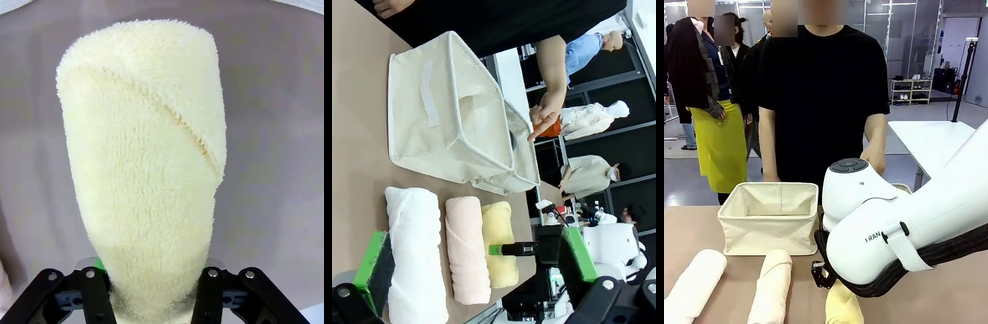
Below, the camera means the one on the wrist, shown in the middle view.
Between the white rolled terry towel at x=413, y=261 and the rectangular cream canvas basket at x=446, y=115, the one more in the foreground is the white rolled terry towel.
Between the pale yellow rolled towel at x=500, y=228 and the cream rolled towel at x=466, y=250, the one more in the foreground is the cream rolled towel.
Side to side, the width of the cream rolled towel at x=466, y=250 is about 7.4 cm.
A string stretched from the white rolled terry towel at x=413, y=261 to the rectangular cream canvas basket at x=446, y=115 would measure 22.2 cm.
